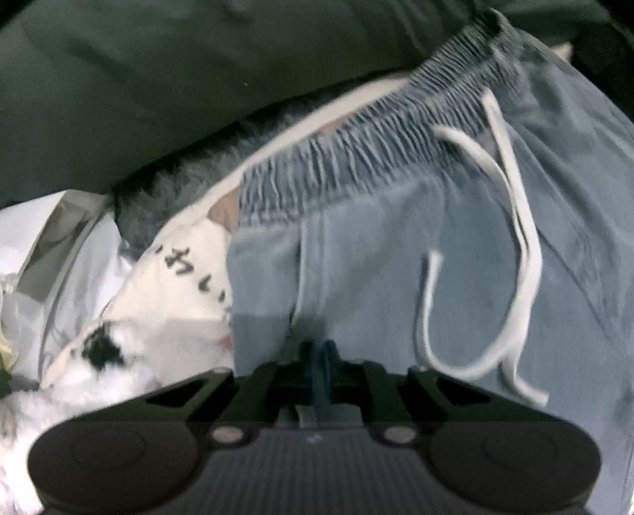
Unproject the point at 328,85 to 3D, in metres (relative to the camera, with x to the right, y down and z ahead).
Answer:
(0.013, -0.156, 0.206)

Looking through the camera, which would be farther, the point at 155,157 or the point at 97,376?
the point at 155,157

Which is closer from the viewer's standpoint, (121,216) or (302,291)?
(302,291)

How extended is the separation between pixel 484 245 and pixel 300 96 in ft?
0.60

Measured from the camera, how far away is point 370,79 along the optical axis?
0.716ft

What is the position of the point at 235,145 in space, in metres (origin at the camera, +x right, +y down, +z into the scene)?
(-0.062, -0.105, 0.216)

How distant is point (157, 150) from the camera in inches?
7.17

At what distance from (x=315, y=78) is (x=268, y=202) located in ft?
0.41

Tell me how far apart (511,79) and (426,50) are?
0.265 ft

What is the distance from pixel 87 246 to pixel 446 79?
12.77 inches

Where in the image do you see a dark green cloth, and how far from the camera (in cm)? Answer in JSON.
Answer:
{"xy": [159, 79], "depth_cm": 12.8}

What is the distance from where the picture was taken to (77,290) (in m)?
0.18

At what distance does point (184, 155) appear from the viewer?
0.21 meters

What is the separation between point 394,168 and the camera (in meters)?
0.16

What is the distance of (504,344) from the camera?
0.485 ft

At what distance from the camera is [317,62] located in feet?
0.57

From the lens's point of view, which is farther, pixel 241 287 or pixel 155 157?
pixel 155 157

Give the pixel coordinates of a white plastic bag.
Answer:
[48, 246]

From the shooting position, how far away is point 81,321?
0.17 m
